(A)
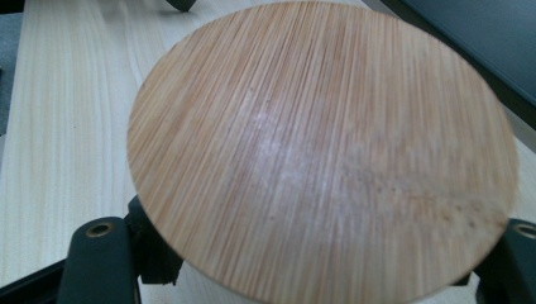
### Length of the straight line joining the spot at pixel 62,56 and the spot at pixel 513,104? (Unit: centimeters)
31.0

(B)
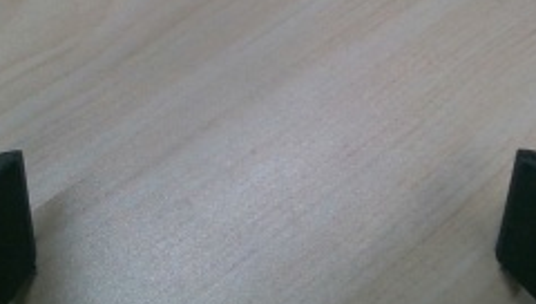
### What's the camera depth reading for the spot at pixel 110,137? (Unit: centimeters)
10.8

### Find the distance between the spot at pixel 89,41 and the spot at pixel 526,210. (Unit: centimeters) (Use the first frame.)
30.6

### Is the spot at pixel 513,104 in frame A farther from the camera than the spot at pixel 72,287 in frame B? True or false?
true

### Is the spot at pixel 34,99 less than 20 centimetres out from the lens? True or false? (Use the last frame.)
true

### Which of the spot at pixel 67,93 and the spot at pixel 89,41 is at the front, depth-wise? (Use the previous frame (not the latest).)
spot at pixel 67,93

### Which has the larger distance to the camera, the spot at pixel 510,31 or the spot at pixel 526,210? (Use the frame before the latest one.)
spot at pixel 510,31

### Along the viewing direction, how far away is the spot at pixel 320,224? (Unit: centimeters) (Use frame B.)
10.4

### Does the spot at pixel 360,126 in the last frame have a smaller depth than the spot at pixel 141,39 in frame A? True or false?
true

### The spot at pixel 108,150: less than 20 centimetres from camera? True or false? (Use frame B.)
true

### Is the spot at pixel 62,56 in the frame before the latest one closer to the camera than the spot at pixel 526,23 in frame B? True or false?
false

